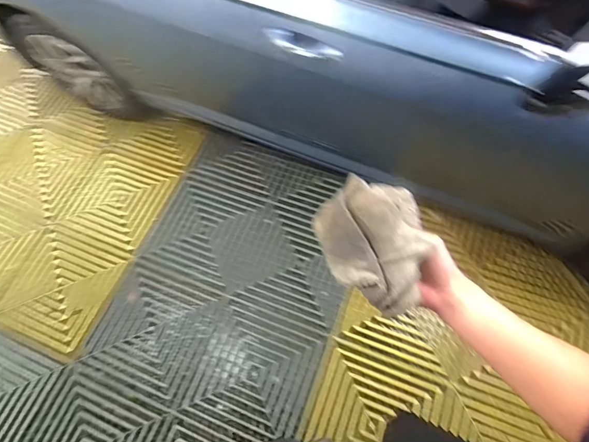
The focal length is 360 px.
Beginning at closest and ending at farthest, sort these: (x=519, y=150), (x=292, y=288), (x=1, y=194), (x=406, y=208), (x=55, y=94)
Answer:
(x=406, y=208)
(x=519, y=150)
(x=292, y=288)
(x=1, y=194)
(x=55, y=94)

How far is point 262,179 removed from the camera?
6.082 ft

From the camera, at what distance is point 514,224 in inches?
57.37

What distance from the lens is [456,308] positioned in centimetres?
45.5

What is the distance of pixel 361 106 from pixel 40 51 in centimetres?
139.3

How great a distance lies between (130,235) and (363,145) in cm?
118.4

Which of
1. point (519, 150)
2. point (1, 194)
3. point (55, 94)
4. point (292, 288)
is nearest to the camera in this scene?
point (519, 150)

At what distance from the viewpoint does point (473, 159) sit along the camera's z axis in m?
1.347

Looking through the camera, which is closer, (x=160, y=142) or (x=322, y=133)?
(x=322, y=133)

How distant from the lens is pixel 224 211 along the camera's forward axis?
177.5 centimetres

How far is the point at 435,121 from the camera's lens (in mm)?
1348

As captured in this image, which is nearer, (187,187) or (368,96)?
(368,96)

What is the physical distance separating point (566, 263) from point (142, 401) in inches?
69.13

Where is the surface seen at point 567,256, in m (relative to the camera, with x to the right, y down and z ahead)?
(1.055, 0.135, 1.383)

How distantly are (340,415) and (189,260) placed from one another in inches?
36.04

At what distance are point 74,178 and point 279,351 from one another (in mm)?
1382

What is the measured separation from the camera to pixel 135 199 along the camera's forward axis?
185.4 centimetres

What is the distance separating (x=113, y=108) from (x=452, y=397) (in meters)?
2.063

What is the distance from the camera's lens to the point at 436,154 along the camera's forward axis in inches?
57.36

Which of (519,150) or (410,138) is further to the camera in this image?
(410,138)

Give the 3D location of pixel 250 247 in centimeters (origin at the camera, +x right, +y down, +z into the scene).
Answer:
(-20.3, 12.3, 168.9)

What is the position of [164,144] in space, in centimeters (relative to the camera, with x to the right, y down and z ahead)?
(-69.5, -41.2, 196.2)

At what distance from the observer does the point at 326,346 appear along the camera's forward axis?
1.451 meters
